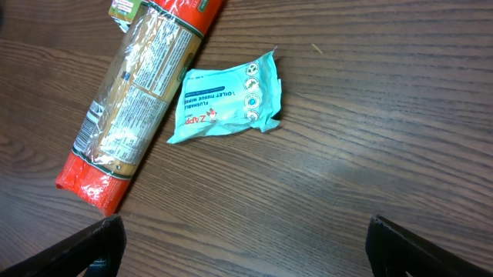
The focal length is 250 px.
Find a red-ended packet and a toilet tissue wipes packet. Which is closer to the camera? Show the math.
Red-ended packet: at (170, 25), depth ≈ 25.4 cm
Toilet tissue wipes packet: at (229, 97), depth ≈ 22.9 cm
Comparison: 22.9 < 25.4
Answer: toilet tissue wipes packet
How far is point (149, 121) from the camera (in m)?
0.27
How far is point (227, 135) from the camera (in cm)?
26.6
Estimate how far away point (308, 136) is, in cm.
23.5
